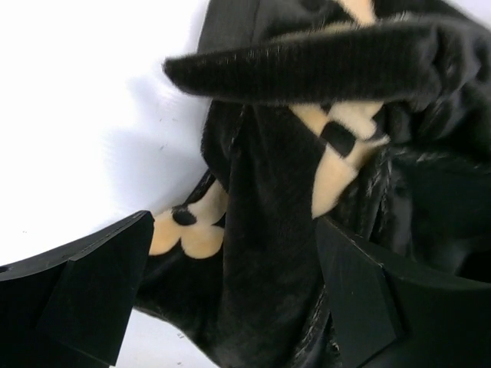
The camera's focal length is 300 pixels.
| distance from fingertips to the dark fabric at (x=249, y=300) | 4.6 in |
